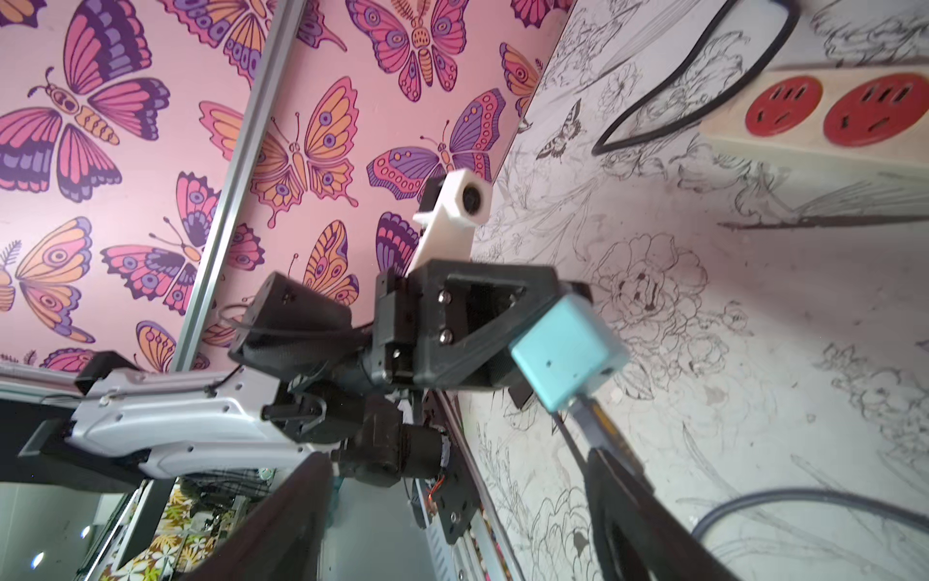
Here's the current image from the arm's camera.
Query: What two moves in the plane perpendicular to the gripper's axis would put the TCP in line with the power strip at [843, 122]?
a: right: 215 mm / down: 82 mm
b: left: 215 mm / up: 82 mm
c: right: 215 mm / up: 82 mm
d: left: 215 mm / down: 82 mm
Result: c
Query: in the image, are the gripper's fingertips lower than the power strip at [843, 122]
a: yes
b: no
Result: a
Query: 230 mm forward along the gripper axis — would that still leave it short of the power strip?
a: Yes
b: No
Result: b
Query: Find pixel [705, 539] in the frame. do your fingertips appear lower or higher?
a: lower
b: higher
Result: b
